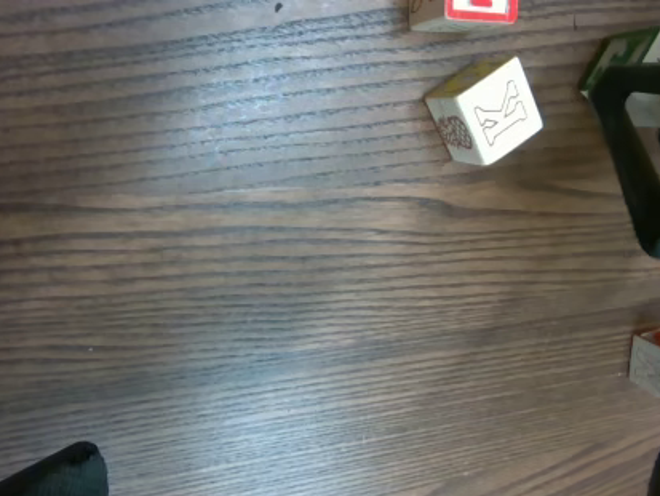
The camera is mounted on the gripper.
Q1. Poking the pale block at column 643, row 47 so it moves away from the image's vertical centre line: right or left side?
A: left B: right
A1. A

Q2. From the camera's view, is the claim 'the pale block at column 643, row 47 is not right of the small cube at column 483, row 106' mistaken?
A: no B: yes
A2. B

Q3. Measuring the gap starting at the gripper and ending at the small cube at column 483, row 106, which direction would the ruler point, from the camera's view, left or right?
A: left B: right
A3. B

